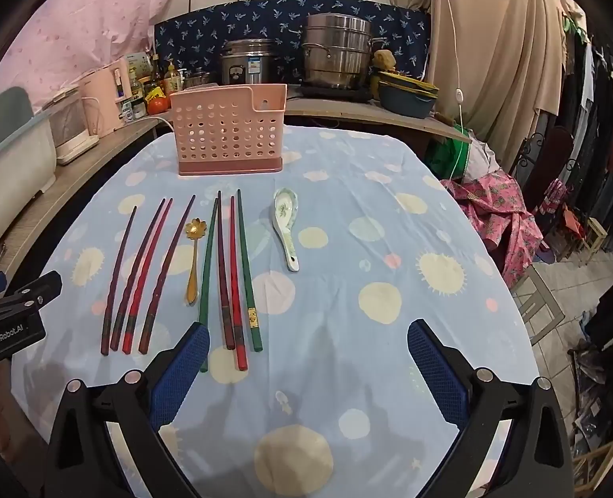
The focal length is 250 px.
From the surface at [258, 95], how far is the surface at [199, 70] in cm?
94.2 centimetres.
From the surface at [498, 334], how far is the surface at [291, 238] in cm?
26.4 centimetres.
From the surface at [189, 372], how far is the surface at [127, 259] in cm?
23.7 centimetres.
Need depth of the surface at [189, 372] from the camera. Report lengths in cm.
8.3 centimetres.
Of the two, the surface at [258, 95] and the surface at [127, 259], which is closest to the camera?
The surface at [127, 259].
